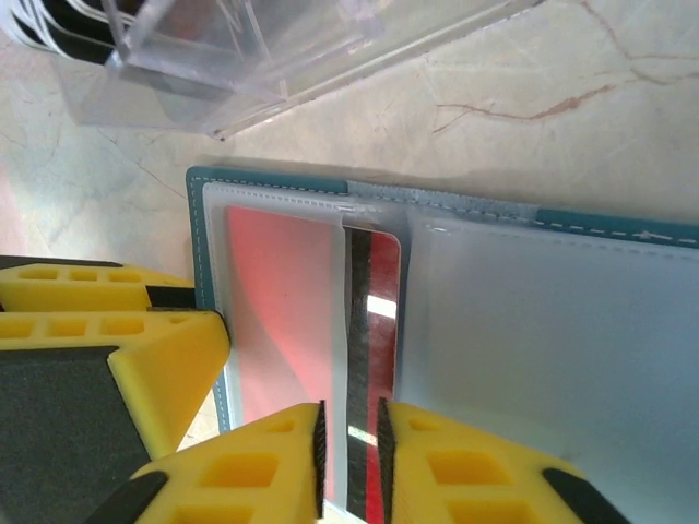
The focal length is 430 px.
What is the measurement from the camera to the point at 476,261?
0.287 feet

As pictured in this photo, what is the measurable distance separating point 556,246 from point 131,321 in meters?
0.104

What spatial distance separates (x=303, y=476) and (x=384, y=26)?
8.4 cm

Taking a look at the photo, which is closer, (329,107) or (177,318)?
(329,107)

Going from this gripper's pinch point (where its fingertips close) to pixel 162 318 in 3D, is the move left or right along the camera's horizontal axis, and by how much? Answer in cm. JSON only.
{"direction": "left", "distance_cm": 5.2}

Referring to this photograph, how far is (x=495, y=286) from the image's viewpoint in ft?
0.285

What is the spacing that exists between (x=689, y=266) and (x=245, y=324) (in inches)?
4.27

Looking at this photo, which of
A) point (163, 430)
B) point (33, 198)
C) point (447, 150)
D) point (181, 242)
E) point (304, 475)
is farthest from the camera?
point (33, 198)

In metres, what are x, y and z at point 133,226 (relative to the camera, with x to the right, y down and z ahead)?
(-0.083, -0.015, 0.169)

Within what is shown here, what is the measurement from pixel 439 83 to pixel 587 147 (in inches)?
1.17

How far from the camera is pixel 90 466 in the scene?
100 millimetres

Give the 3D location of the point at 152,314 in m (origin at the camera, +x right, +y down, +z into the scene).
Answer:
(-0.054, 0.014, 0.119)

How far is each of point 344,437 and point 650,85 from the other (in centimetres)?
10.6

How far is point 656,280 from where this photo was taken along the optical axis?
0.232 feet

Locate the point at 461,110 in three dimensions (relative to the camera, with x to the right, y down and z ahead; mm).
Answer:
(23, -30, 83)

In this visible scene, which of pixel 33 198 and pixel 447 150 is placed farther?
pixel 33 198

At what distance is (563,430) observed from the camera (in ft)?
0.286

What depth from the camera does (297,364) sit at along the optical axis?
124 mm

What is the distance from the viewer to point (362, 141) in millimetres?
98

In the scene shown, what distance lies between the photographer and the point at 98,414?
0.098 metres

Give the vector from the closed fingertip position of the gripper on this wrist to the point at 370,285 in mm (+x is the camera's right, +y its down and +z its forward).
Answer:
(5, -30, 9)

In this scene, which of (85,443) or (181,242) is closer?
(85,443)

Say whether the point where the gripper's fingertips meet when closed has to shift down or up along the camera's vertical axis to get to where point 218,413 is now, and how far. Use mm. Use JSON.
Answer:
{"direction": "down", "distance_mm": 21}

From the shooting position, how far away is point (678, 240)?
0.068m

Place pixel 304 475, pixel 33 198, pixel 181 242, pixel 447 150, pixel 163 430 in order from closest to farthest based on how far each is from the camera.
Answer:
pixel 304 475
pixel 447 150
pixel 163 430
pixel 181 242
pixel 33 198

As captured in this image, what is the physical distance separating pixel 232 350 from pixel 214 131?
6.9cm

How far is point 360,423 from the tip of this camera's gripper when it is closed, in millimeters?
24
